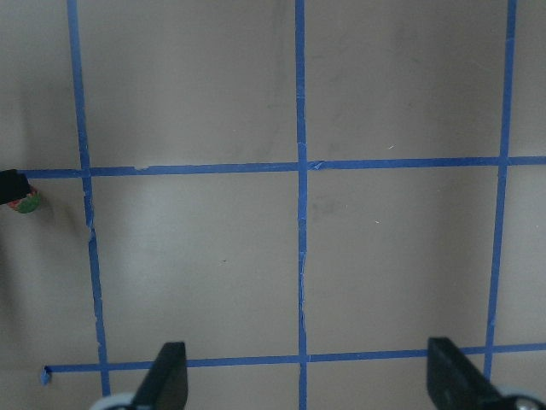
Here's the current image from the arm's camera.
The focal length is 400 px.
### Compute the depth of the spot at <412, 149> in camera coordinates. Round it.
18 inches

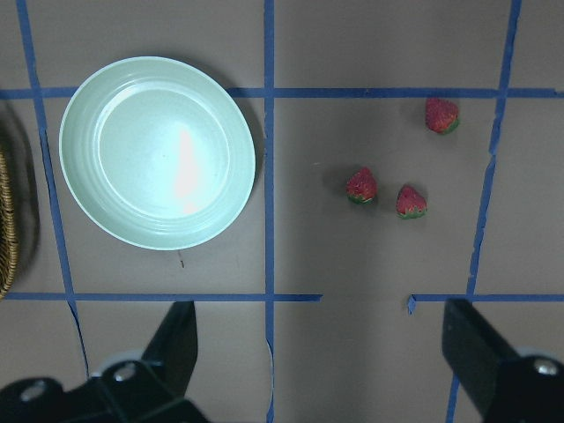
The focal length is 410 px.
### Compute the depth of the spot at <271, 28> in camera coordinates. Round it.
16 inches

